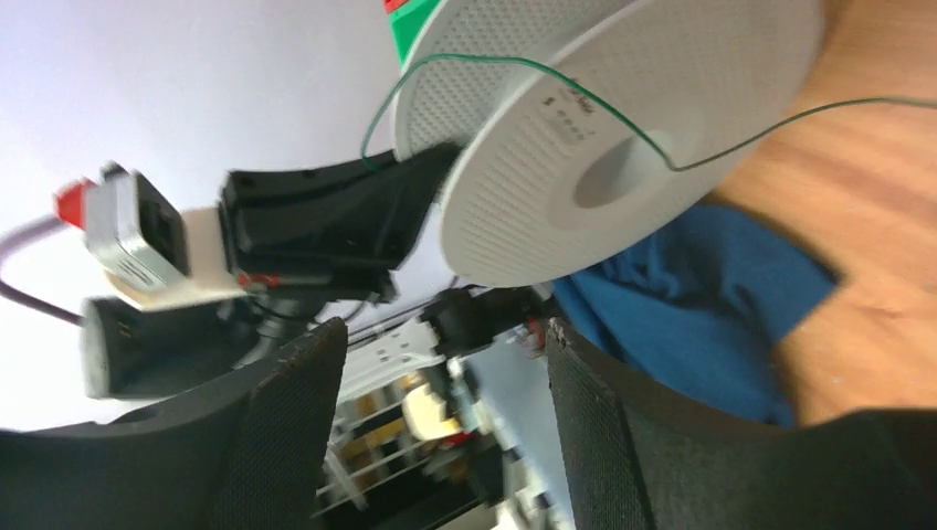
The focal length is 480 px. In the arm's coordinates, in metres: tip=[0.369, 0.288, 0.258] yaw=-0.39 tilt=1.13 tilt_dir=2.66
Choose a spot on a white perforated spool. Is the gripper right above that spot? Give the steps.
White perforated spool: at (697, 65)
Spot straight below the gripper: (903, 152)
Gap right in the picture ~ -0.043 m
Gap up in the picture ~ 0.043 m
Picture right, in the arm's axes = (cos(yaw), sin(yaw)) = (cos(-0.39), sin(-0.39)) = (0.925, -0.380)
Picture up, in the arm's axes = (-sin(yaw), cos(yaw)) = (0.380, 0.925)
Move = gap right * picture right + gap up * picture up = -0.043 * (0.925, -0.380) + 0.043 * (0.380, 0.925) = (-0.023, 0.056) m
Goal = tip + move = (0.369, 0.288) + (-0.023, 0.056) = (0.346, 0.344) m
Length of the move = sqrt((-0.023)**2 + 0.056**2) = 0.061 m
Lined up (within 0.02 m)? 0.061 >= 0.02, so no
